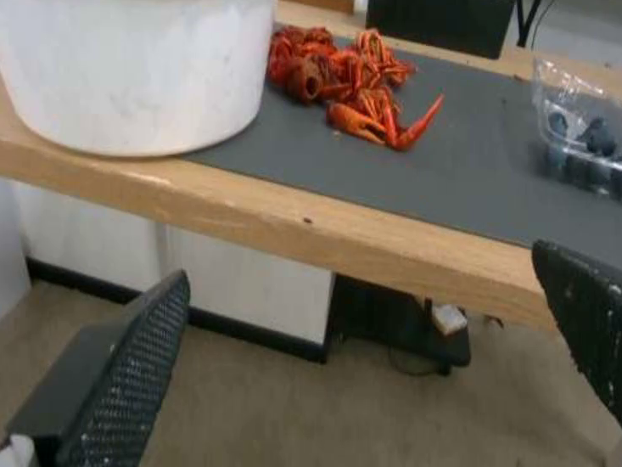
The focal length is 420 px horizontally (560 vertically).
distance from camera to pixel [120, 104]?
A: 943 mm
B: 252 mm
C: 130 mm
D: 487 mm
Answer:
B
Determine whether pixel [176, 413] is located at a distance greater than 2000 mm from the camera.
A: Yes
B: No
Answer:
B
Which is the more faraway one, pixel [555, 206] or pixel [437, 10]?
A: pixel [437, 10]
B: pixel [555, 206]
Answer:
A
